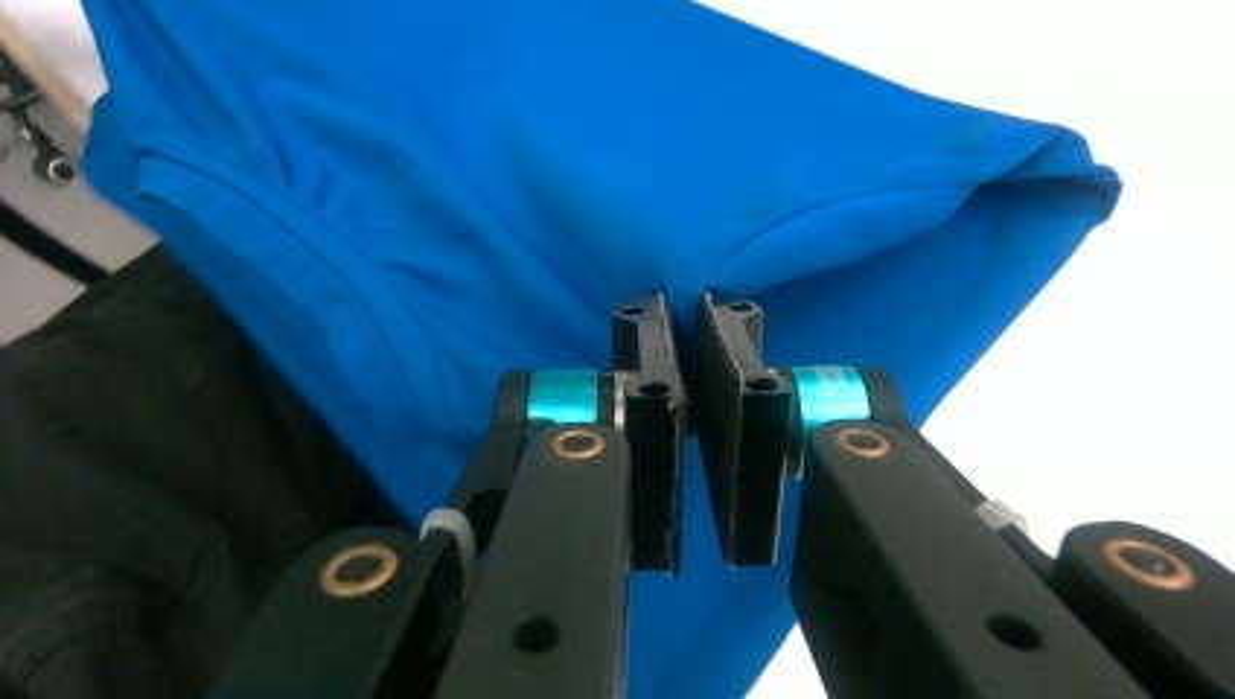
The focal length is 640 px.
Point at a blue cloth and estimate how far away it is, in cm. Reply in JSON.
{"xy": [426, 173], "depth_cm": 16.9}
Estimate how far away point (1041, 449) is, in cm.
23.4
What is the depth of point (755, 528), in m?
0.090
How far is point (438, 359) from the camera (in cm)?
15.0
